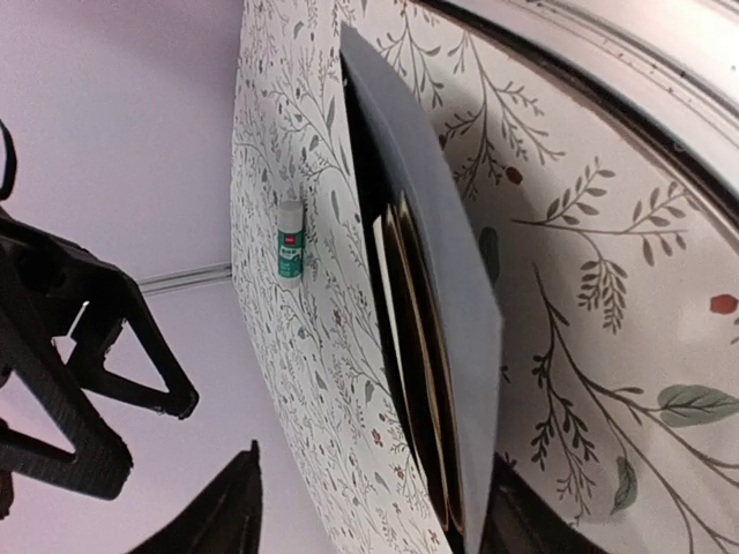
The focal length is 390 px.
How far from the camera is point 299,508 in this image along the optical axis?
61.7 centimetres

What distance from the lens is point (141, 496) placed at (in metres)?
0.56

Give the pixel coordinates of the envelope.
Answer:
(433, 254)

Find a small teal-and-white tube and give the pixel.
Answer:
(289,239)

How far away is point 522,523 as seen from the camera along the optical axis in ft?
0.20

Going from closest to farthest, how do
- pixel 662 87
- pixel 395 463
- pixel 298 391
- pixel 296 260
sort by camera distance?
pixel 662 87 < pixel 395 463 < pixel 296 260 < pixel 298 391

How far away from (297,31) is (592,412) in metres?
0.35

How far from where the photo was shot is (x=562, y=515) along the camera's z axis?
0.445 feet

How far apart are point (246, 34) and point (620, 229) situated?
531 mm

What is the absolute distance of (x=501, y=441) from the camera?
0.553ft

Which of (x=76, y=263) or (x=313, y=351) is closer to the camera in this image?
(x=76, y=263)

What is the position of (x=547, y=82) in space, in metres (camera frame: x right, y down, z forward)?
(0.062, -0.065, 0.115)

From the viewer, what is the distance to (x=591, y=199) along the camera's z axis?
0.11 m

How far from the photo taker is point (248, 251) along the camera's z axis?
2.097 feet

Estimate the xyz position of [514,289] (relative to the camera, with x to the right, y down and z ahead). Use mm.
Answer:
(59, 7, 150)

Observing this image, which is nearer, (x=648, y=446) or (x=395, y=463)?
(x=648, y=446)

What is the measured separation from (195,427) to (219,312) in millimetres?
281

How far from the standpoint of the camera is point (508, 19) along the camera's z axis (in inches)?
4.73

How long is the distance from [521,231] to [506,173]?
0.90 inches
